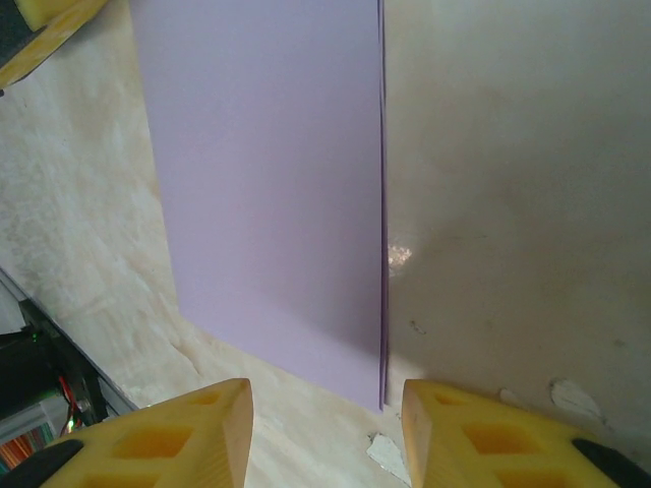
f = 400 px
From the viewpoint of this photo, pixel (281, 149) is 0.103 meters away.
The camera depth at the paper at (270, 183) is 0.110 meters.
The distance between the lens and pixel (76, 112) is 0.188 meters.
In this image, the depth of pixel (539, 408) is roughly 0.077 meters.
When pixel (169, 302) and pixel (324, 459) are compared by distance to the camera, the closer is pixel (324, 459).
The range from the camera to pixel (218, 89) is 0.113 meters.
